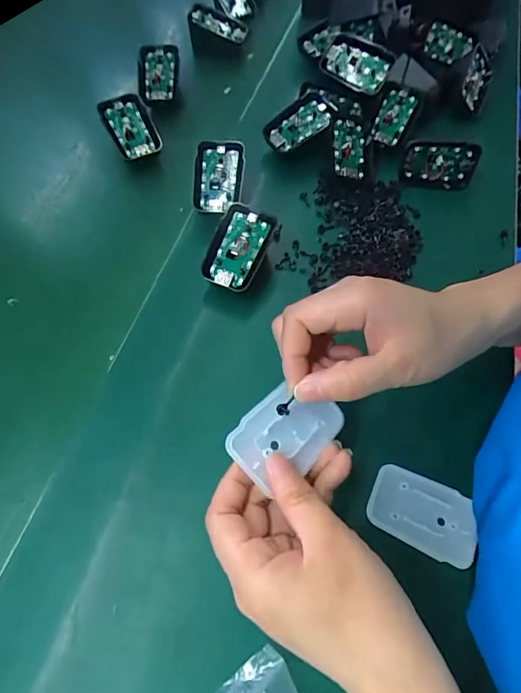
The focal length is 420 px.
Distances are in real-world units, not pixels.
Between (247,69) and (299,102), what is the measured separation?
187 mm

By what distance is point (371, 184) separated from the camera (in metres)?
0.405

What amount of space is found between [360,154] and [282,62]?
0.576 feet

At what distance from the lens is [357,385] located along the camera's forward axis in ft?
0.699

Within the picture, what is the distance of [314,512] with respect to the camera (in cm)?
19.6

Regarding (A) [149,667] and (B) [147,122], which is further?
(B) [147,122]

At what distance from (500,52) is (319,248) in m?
0.374

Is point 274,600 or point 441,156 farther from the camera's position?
point 441,156

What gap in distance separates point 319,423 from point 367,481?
0.069m

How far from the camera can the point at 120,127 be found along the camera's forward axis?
414 mm

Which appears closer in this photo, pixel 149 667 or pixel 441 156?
pixel 149 667

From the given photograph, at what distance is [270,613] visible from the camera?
0.565 ft

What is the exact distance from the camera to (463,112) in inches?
18.02

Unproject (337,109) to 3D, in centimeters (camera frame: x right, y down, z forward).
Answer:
(7.6, -23.5, 41.6)

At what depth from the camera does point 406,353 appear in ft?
0.698

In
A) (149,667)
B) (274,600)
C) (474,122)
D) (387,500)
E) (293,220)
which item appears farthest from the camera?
(474,122)

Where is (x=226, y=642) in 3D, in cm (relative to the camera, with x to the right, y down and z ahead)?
(-2.0, 17.2, 24.0)

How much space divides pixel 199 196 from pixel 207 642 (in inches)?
12.98

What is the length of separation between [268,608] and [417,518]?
13.7cm

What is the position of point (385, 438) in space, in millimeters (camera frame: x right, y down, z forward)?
(87, 64, 291)

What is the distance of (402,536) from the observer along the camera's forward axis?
0.865 feet

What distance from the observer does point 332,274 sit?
0.358 meters

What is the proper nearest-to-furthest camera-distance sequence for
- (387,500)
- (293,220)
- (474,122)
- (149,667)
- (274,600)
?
(274,600), (149,667), (387,500), (293,220), (474,122)
